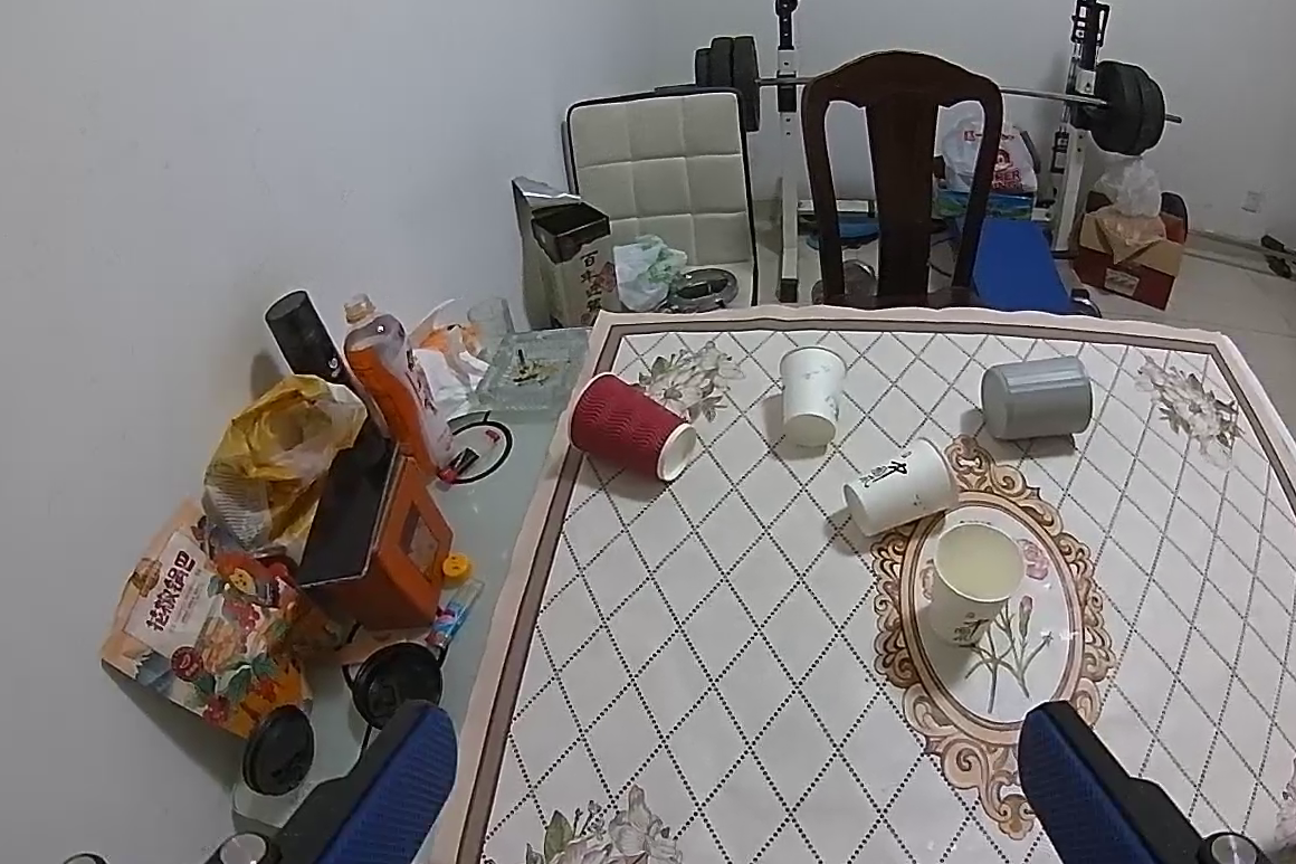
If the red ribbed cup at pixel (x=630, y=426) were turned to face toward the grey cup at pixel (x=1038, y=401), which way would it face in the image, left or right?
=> right
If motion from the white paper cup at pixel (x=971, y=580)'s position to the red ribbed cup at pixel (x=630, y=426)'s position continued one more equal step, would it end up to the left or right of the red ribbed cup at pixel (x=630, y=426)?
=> left
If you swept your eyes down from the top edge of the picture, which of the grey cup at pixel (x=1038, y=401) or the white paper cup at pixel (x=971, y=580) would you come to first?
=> the grey cup
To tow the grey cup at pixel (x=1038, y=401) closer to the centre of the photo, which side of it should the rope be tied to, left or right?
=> left
